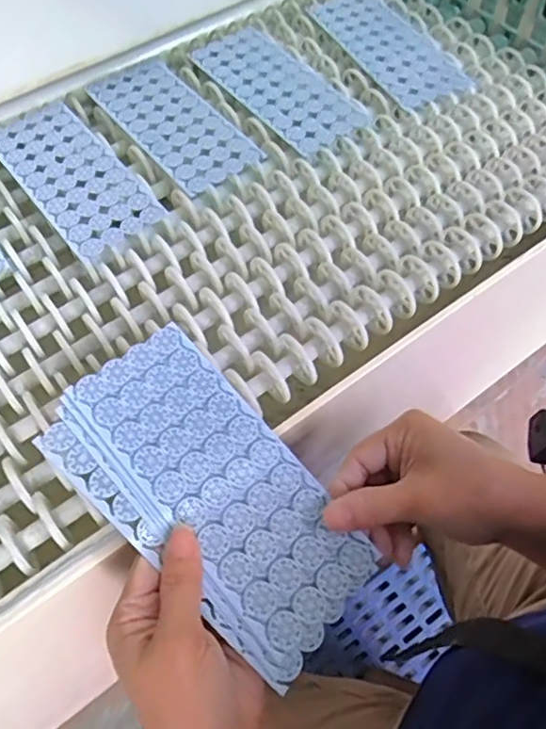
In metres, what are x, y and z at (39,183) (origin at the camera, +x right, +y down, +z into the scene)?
(-0.198, -0.153, 0.514)

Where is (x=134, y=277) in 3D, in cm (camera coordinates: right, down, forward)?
(-10.9, -6.9, 47.9)

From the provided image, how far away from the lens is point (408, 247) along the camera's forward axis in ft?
1.603

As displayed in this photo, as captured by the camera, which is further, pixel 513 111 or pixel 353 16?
pixel 353 16

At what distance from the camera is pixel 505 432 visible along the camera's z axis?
4.560 ft

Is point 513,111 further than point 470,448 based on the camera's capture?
Yes

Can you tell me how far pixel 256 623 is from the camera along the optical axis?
32.0 cm

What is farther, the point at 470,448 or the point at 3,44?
the point at 3,44

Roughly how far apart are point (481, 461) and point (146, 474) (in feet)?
0.614

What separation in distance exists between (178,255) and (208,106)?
6.55 inches

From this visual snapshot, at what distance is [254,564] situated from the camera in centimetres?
33.3

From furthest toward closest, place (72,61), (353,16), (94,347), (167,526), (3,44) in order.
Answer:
(353,16), (72,61), (3,44), (94,347), (167,526)

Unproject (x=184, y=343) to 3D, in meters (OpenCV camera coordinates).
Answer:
(-0.056, -0.014, 0.388)

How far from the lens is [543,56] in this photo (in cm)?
60.1

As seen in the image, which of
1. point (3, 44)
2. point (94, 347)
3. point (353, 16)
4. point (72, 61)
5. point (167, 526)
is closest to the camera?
point (167, 526)

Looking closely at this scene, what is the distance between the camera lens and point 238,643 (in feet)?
1.046

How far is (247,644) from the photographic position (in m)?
0.318

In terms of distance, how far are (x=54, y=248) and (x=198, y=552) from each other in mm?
289

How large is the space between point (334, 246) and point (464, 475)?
22.1 centimetres

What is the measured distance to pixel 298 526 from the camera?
1.133 ft

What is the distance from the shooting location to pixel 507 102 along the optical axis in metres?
0.558

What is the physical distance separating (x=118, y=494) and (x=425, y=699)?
0.251 m

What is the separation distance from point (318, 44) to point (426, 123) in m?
0.160
